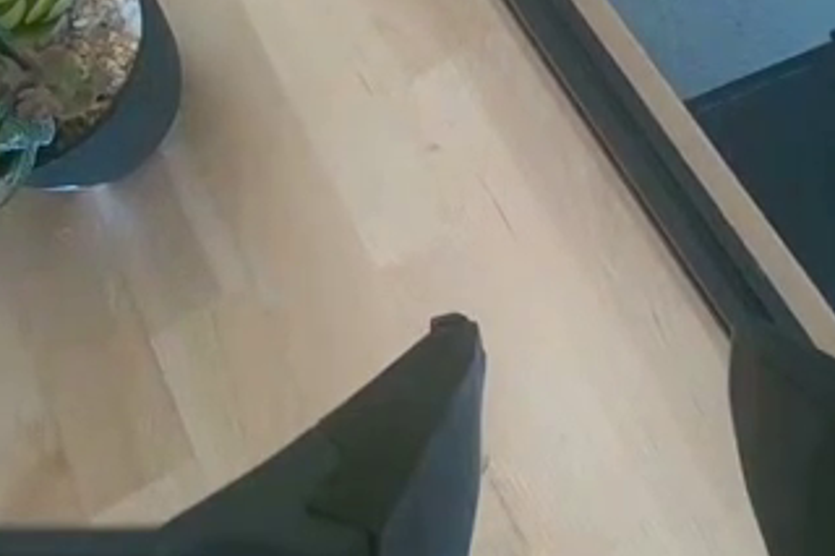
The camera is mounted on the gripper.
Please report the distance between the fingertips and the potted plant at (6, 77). The potted plant at (6, 77) lies roughly 9.9 in from the fingertips.
